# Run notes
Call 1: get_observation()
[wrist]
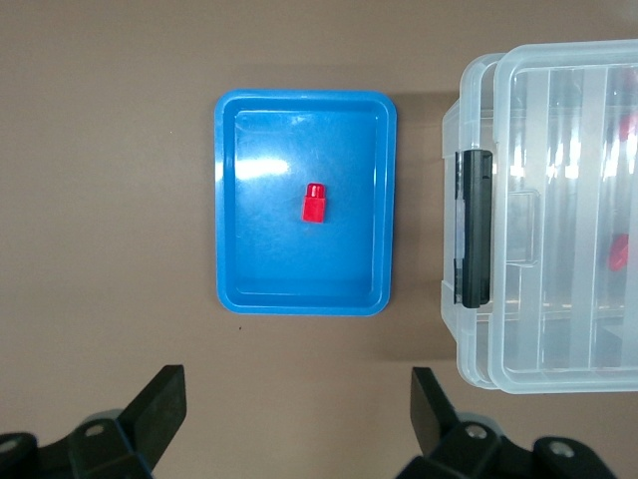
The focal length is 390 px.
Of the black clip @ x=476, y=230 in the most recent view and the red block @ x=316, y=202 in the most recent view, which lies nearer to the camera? the black clip
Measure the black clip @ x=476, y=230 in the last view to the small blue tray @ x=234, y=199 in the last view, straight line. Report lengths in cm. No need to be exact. 35 centimetres
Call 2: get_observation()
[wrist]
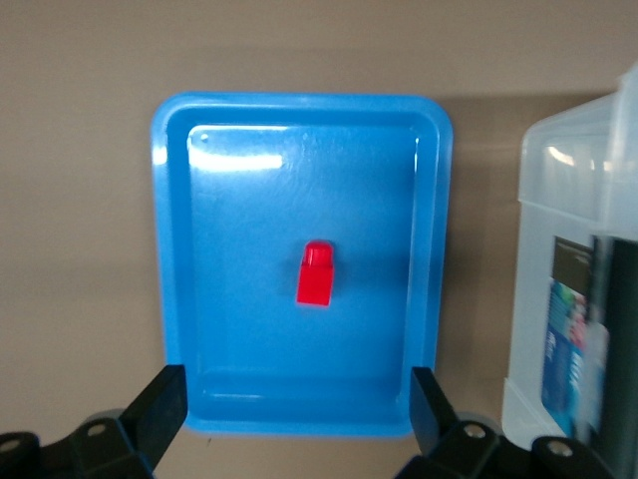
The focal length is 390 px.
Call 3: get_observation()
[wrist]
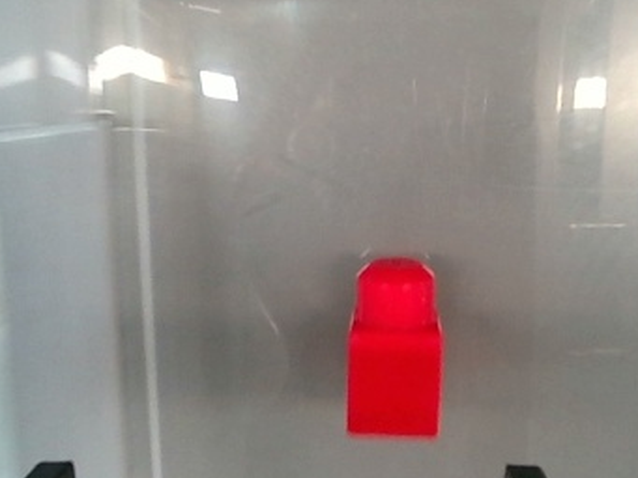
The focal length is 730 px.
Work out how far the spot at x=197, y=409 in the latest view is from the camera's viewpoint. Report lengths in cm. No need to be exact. 29 centimetres
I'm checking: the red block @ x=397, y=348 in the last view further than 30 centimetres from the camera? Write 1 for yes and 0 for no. 0
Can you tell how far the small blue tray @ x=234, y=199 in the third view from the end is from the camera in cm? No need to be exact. 60 centimetres
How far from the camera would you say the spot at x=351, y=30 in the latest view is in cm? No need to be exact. 26 centimetres
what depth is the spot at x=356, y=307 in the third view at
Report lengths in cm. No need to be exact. 25 centimetres
